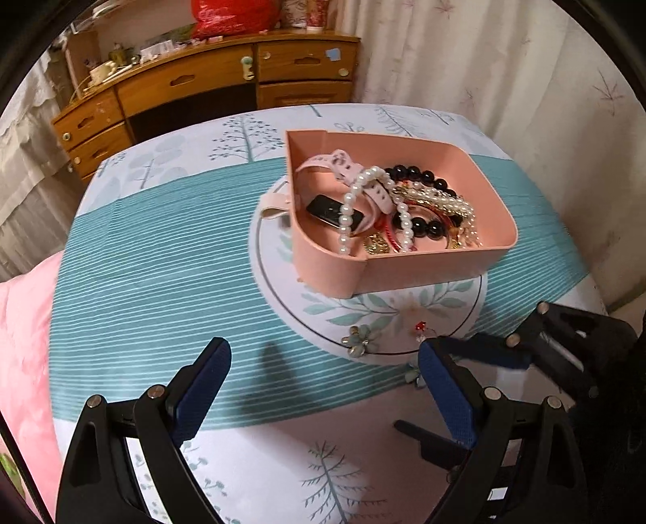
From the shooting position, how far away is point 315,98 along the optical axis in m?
0.729

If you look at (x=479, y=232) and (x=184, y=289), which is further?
(x=479, y=232)

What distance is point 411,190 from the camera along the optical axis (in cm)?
19.2

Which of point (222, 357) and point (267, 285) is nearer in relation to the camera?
point (222, 357)

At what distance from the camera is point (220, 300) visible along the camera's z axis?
0.158 m

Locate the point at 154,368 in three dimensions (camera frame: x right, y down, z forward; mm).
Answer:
(-112, 64, 129)

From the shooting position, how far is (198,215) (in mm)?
192

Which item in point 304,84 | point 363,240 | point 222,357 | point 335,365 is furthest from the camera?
point 304,84

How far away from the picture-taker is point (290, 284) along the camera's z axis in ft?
0.548

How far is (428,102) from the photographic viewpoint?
1.566 ft

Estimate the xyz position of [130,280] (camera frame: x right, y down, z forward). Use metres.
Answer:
(-0.155, 0.006, 0.158)

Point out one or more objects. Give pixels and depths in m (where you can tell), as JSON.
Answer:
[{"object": "small red earring", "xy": [420, 327], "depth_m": 0.151}, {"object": "pearl string", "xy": [351, 201]}, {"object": "pink-strapped watch", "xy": [334, 159], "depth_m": 0.145}, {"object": "pink tray", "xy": [403, 274], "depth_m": 0.150}, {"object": "cloth-covered table", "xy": [161, 262], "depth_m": 0.168}]

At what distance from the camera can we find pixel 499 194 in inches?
9.65

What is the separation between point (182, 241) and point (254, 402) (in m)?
0.135

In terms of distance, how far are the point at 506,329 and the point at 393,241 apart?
0.401 ft

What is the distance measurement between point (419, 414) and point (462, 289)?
0.102 meters

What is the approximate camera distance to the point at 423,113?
1.107ft

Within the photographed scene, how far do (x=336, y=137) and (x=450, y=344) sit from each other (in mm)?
180
